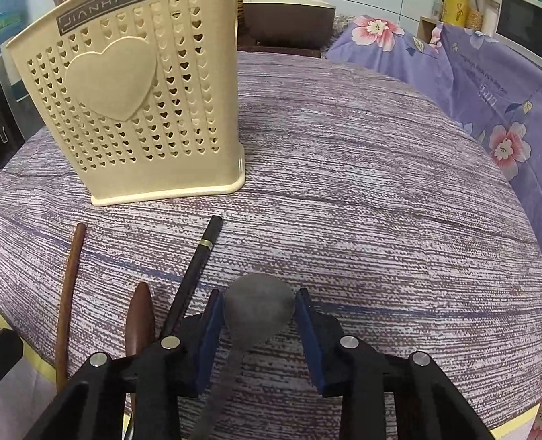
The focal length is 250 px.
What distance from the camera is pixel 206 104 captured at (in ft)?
0.400

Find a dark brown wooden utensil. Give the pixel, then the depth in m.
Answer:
[140, 320], 0.098 m

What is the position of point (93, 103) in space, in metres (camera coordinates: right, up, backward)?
(-0.100, 0.069, -0.103)

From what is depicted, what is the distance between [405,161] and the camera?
0.206m

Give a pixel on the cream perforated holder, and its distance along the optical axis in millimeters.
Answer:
[138, 107], 113 millimeters

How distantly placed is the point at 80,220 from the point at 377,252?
0.736 feet

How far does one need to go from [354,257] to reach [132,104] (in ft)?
0.521

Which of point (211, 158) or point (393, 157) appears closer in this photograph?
point (211, 158)

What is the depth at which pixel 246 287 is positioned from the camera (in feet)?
0.414

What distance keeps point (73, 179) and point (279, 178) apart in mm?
204

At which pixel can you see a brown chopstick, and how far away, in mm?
(68,296), 116 mm

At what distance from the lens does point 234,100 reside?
0.422 ft

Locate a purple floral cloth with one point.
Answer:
[500, 107]

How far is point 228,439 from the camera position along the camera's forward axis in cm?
8.0

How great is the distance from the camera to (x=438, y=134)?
25.2cm

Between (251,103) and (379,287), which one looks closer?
(379,287)

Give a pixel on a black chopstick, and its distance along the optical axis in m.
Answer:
(194,271), 0.131 m

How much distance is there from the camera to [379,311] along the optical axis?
123 millimetres

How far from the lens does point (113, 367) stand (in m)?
0.057

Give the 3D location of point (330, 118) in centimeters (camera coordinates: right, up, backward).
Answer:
(6.6, 11.2, -25.0)

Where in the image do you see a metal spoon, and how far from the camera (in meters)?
[258,310], 0.119 meters

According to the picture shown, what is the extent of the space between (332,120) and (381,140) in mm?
57

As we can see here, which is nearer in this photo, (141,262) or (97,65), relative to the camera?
(97,65)
